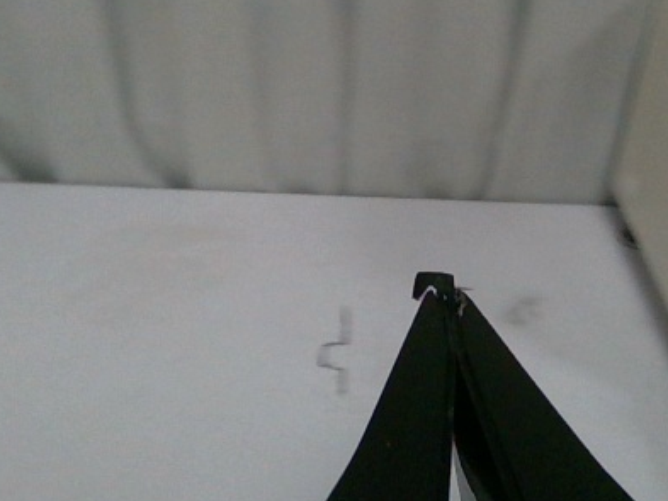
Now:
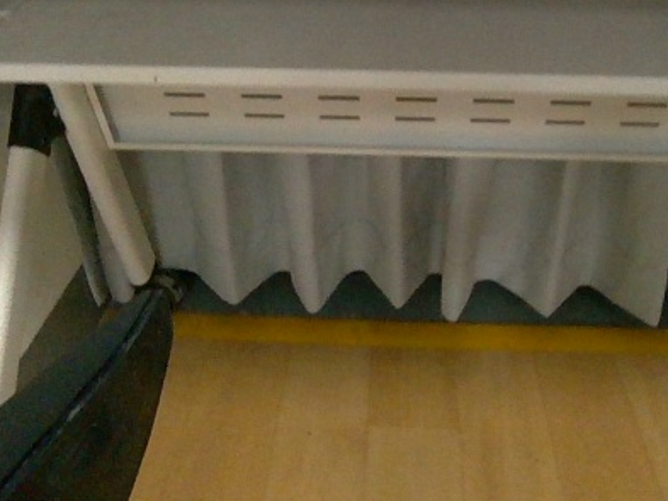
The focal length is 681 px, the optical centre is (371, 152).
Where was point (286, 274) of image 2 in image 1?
hidden
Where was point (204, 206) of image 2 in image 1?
hidden
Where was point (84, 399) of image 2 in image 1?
on the gripper
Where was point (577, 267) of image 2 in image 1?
hidden
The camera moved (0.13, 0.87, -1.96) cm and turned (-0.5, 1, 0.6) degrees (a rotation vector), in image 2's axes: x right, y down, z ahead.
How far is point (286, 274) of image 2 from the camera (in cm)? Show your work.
In image 1: hidden, so can't triangulate
Estimated depth: about 96.6 cm
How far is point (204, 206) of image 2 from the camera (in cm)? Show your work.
In image 1: hidden, so can't triangulate
Estimated depth: about 96.0 cm
